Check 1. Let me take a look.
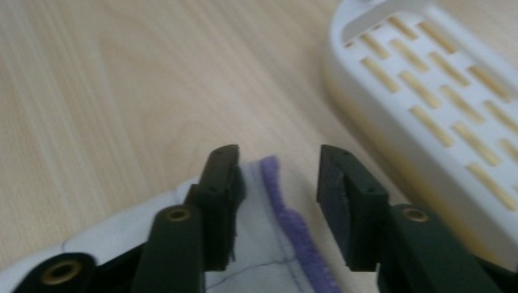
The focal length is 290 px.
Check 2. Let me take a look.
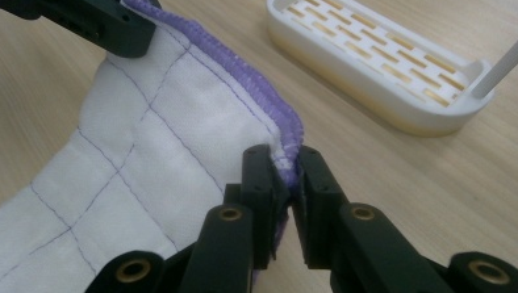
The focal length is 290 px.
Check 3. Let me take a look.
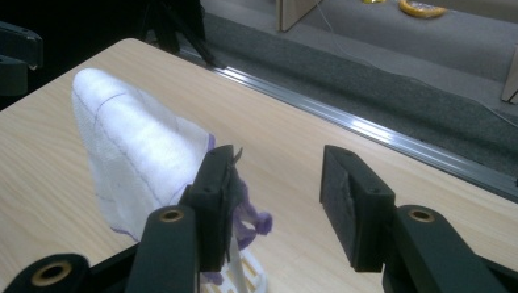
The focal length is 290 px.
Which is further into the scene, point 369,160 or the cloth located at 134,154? point 369,160
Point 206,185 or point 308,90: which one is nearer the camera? point 206,185
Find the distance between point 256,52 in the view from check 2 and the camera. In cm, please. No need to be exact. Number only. 23
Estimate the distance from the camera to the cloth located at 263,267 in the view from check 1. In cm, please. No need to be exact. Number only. 10
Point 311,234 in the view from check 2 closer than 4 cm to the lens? Nope
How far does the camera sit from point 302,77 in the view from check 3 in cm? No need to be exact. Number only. 146
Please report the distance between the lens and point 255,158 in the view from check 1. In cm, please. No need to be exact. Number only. 13
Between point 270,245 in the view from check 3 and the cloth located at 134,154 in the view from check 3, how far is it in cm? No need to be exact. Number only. 21
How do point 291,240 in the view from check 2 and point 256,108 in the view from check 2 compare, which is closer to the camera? point 256,108 in the view from check 2
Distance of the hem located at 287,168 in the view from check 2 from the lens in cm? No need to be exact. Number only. 9
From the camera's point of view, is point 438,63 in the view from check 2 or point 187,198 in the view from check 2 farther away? point 438,63 in the view from check 2
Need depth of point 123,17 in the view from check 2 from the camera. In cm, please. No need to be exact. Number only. 10
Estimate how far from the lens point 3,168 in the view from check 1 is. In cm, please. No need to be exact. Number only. 14
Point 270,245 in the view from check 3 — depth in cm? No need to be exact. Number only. 31
